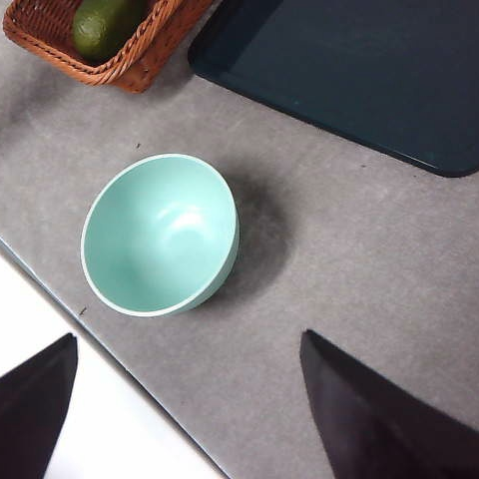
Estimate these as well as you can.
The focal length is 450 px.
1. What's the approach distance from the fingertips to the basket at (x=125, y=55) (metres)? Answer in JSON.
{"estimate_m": 0.297}
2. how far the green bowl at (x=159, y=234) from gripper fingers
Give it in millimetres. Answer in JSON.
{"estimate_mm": 247}
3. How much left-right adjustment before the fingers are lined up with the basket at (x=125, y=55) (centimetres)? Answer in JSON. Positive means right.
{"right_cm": -5.2}
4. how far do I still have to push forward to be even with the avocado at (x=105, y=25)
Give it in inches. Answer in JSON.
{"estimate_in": 14.2}
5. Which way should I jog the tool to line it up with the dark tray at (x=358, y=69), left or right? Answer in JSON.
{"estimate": "right"}
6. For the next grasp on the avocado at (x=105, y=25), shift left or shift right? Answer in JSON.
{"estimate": "left"}
